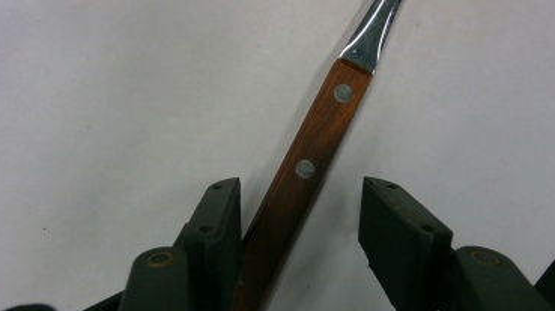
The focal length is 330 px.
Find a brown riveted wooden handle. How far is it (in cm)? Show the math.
Pixel: (289, 199)
Edge pixels: (268, 189), (309, 208)
Size in pixels = sqrt((309 - 268)^2 + (208 - 189)^2) = 45 px
Real size: about 1.5 cm
Depth = focal length * real size / size in pixels = 330 * 1.5 / 45 = 11.0 cm
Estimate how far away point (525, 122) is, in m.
0.11
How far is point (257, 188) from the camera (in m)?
0.12
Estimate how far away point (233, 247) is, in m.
0.08
